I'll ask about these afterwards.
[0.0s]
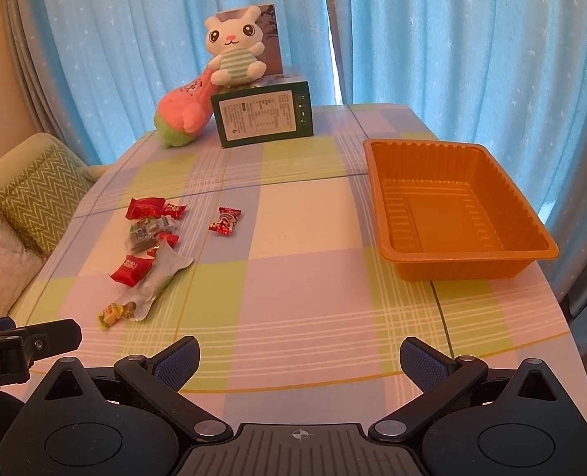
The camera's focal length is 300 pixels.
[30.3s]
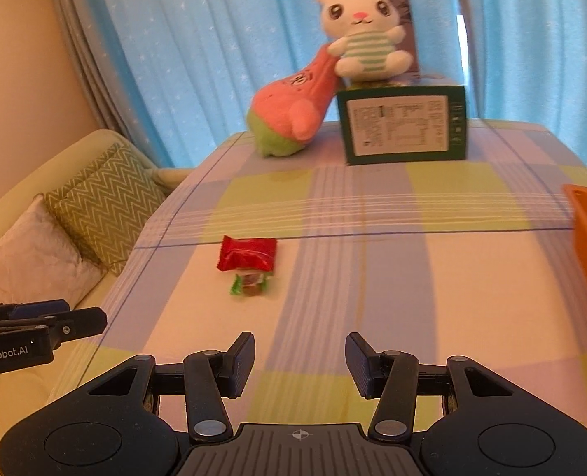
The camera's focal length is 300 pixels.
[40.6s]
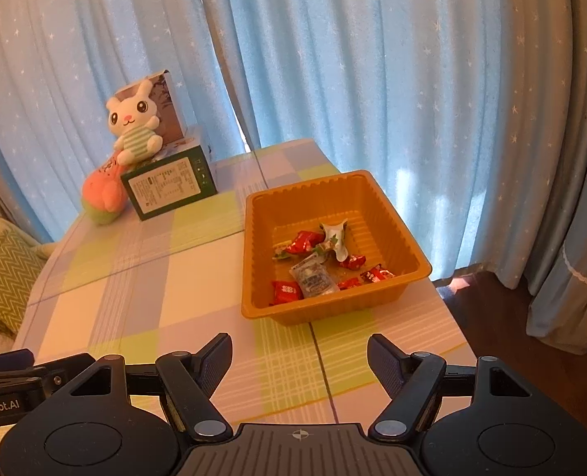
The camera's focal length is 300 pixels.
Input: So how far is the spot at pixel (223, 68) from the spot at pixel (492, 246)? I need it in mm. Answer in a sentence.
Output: Measured in 3D, the distance from the spot at pixel (223, 68) to the spot at pixel (492, 246) is 1250 mm.
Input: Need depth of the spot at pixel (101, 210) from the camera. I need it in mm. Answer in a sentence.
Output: The spot at pixel (101, 210) is at a depth of 686 mm.
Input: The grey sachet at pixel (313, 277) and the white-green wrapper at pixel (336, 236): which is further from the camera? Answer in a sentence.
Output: Of the two, the grey sachet at pixel (313, 277) and the white-green wrapper at pixel (336, 236), the farther is the white-green wrapper.
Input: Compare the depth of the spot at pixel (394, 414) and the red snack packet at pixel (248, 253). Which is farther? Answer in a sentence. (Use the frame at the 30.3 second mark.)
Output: When the spot at pixel (394, 414) and the red snack packet at pixel (248, 253) are compared by camera distance, the farther is the red snack packet at pixel (248, 253).
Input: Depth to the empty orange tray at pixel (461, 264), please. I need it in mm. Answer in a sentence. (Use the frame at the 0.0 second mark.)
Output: As far as I can tell, the empty orange tray at pixel (461, 264) is 286 mm from the camera.
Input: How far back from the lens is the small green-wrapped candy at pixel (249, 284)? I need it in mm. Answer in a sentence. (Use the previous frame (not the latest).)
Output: Seen from the camera, the small green-wrapped candy at pixel (249, 284) lies at a depth of 319 mm.
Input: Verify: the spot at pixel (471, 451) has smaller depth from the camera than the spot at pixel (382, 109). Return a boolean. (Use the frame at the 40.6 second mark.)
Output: true
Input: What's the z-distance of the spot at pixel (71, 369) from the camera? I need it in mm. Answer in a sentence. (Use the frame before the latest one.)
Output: Along the camera's viewing axis, the spot at pixel (71, 369) is 289 mm out.
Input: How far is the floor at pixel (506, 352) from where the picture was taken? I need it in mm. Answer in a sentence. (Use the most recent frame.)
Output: In camera coordinates, the floor at pixel (506, 352) has a depth of 959 mm.
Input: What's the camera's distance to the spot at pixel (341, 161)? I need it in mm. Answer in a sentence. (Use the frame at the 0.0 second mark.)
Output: Seen from the camera, the spot at pixel (341, 161) lies at a depth of 551 mm.
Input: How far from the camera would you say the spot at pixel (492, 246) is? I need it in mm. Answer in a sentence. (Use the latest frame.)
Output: The range from the camera to the spot at pixel (492, 246) is 1164 mm.
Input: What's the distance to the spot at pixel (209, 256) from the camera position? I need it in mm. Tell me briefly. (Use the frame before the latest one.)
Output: The spot at pixel (209, 256) sits 393 mm from the camera.
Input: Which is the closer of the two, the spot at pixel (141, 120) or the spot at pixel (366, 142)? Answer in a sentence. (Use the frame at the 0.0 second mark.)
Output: Weighing the spot at pixel (141, 120) against the spot at pixel (366, 142) for camera distance, the nearer is the spot at pixel (366, 142).
